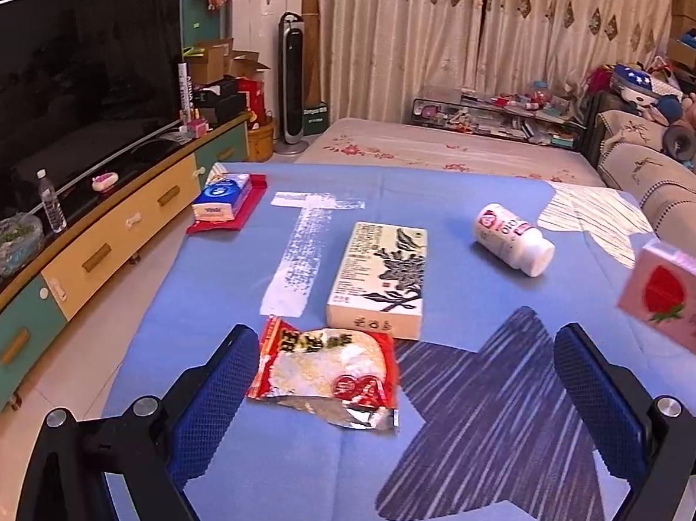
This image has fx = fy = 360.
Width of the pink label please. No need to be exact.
5 centimeters
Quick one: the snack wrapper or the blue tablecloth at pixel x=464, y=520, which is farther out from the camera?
The snack wrapper
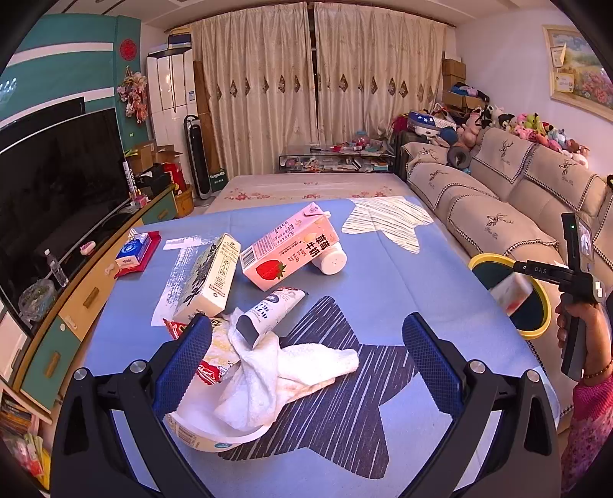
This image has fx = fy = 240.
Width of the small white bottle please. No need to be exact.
4 centimeters
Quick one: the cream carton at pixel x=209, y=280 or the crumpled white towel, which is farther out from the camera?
The cream carton
